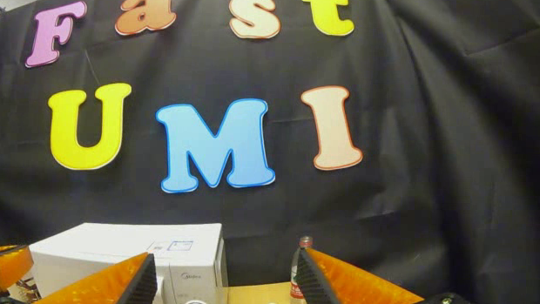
Quick one: depth of the spot at pixel (x=310, y=195)? Report lengths in centimetres. Digits only.
Answer:
84.5
What's the z-distance of the spot at pixel (x=14, y=126) from the camera? Report lengths in centimetres. Digits only.
Answer:
69.5
Need depth of the spot at pixel (x=348, y=177) from the camera. Report lengths in centimetres. Digits only.
Answer:
86.7
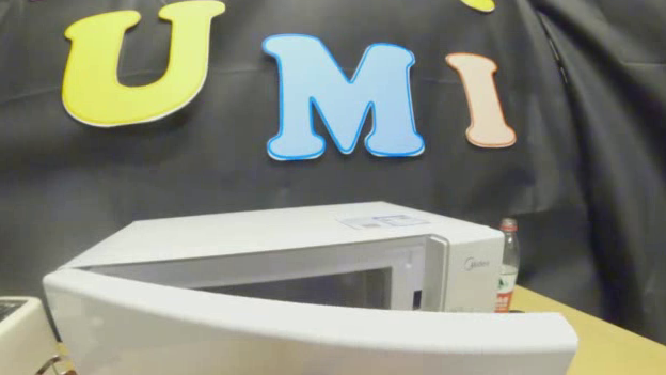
Quick one: depth of the spot at pixel (x=364, y=253)? Report lengths in centimetres. Digits only.
Answer:
29.5
What's the z-distance of the spot at pixel (x=60, y=115) from the camera? Report lengths in centimetres. Digits only.
Answer:
49.2
Need depth of the spot at pixel (x=46, y=98) from the camera. Report lengths in centimetres. Digits only.
Answer:
48.0
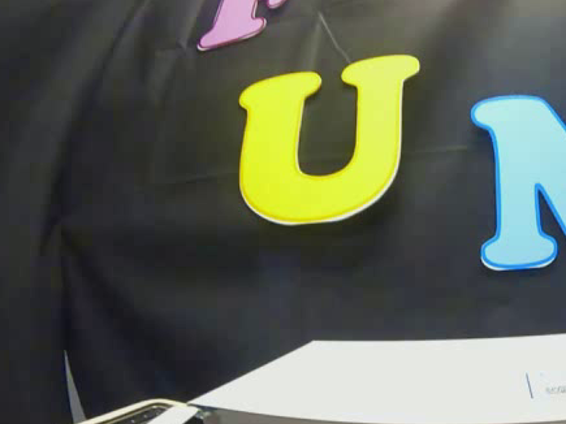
Quick one: depth of the spot at pixel (x=152, y=89)? Report lengths in centimetres. Digits only.
Answer:
91.2
What's the z-distance of the spot at pixel (x=556, y=59) from the camera? Report lengths in centimetres. Digits only.
Answer:
53.8
Need depth of the spot at pixel (x=453, y=381) from the camera. Report lengths in centimetres. Digits only.
Answer:
29.0
